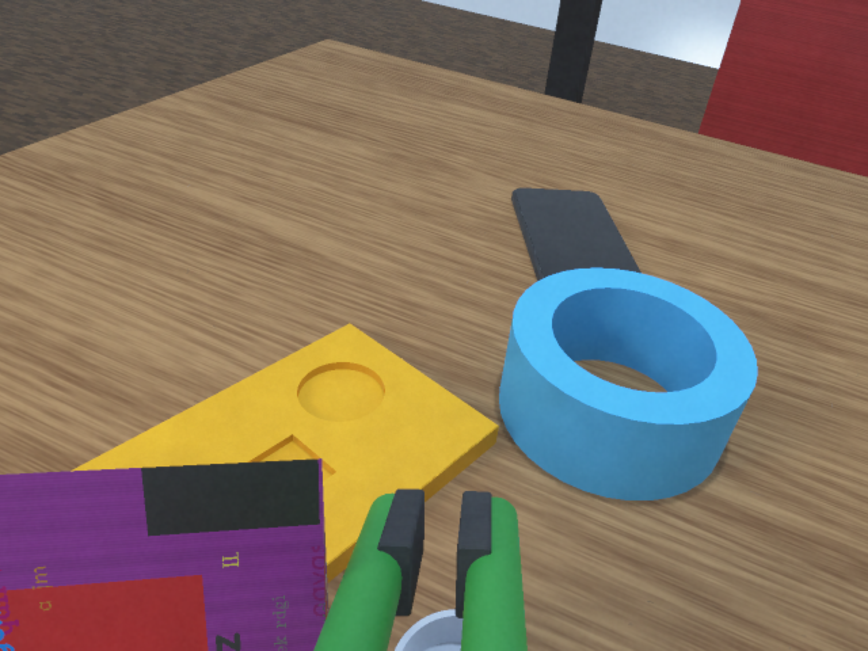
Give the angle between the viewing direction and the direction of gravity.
52°
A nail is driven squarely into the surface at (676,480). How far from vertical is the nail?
90°
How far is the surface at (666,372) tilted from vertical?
0°
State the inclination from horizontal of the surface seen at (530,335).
0°
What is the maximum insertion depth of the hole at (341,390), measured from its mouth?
5 millimetres
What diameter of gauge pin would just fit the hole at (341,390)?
40 millimetres
